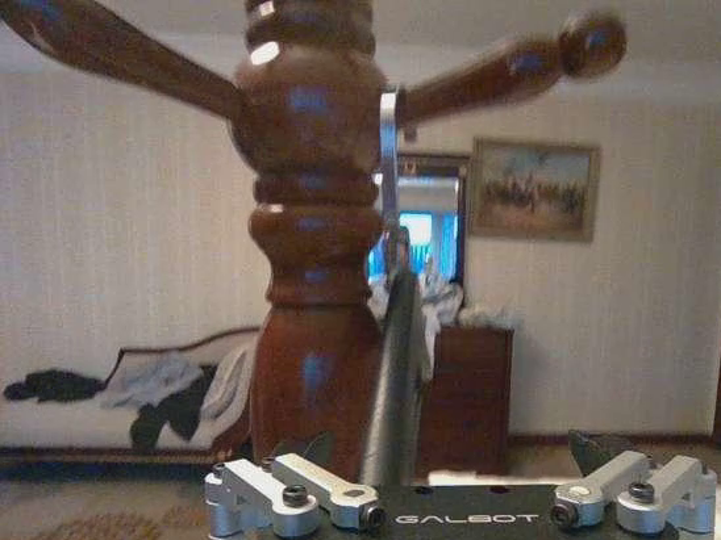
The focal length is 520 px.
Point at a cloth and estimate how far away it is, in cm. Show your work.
Pixel: (136, 386)
Edges: (103, 398), (197, 366)
Span in pixels = sqrt((197 - 103)^2 + (398 - 366)^2) = 99 px
Actual span ≈ 55.4 cm
Depth = focal length * actual span / span in pixels = 520 * 55.4 / 99 = 291.0 cm
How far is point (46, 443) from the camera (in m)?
2.562
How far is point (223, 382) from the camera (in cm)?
266.9
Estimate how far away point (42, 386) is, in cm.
308.4
